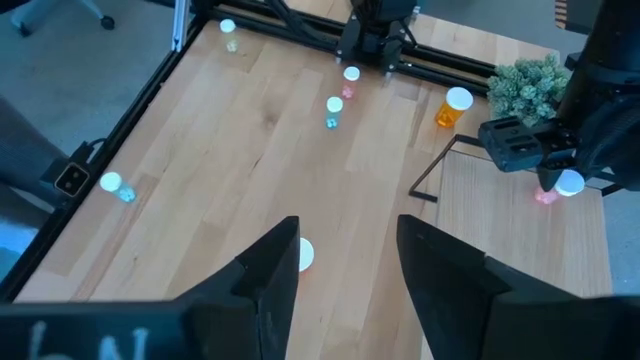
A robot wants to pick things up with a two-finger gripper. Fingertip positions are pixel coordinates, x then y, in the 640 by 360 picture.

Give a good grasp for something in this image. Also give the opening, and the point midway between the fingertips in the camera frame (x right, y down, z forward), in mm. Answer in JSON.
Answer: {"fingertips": [[337, 81], [361, 86]], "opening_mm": 45, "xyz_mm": [60, -175, 599]}

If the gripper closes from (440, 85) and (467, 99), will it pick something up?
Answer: No

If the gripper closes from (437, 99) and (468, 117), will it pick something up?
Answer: Yes

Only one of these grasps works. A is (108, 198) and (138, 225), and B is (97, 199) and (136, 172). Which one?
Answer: B

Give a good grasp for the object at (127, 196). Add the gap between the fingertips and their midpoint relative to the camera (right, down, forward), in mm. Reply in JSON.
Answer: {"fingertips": [[107, 201], [132, 178]], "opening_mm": 47, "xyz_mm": [-298, 16, 489]}

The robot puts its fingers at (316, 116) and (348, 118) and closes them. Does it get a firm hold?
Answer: Yes

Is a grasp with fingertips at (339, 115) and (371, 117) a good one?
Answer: No

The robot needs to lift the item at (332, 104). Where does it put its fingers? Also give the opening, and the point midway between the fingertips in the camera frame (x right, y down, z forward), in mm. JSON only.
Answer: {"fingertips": [[320, 113], [345, 116]], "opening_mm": 44, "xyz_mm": [28, -113, 572]}

